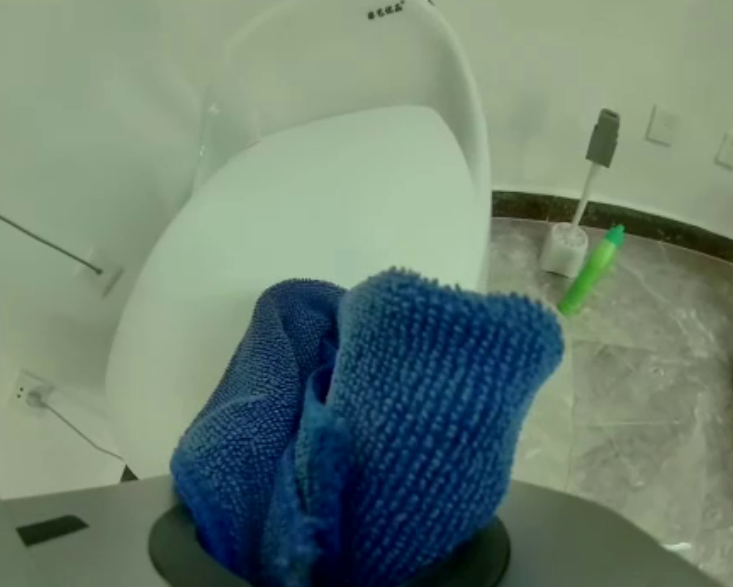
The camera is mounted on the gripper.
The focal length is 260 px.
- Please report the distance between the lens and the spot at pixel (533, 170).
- 640 mm
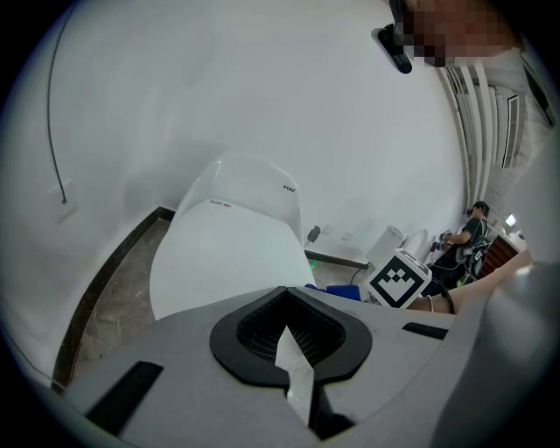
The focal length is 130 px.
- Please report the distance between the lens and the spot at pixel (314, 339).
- 70 mm
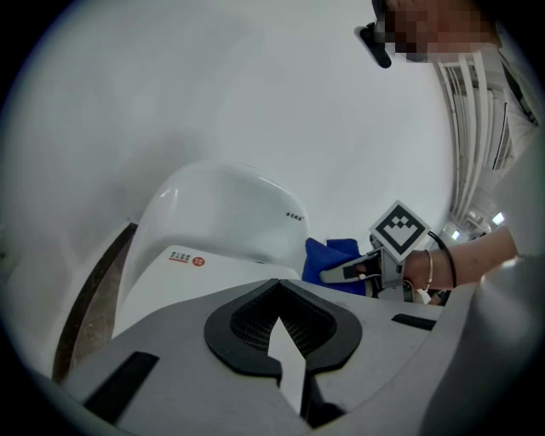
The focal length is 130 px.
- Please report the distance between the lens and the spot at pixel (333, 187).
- 668 mm
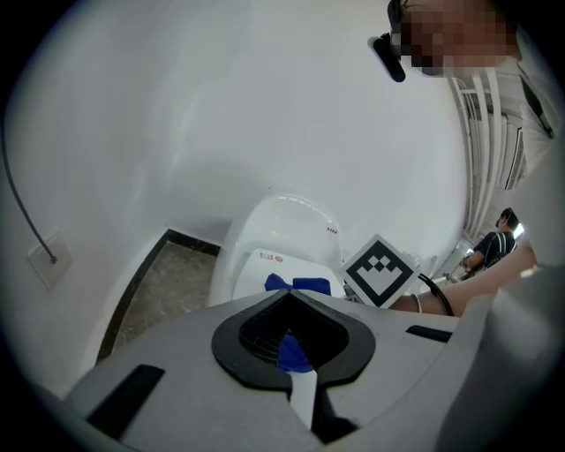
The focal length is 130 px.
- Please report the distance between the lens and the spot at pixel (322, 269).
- 454 mm
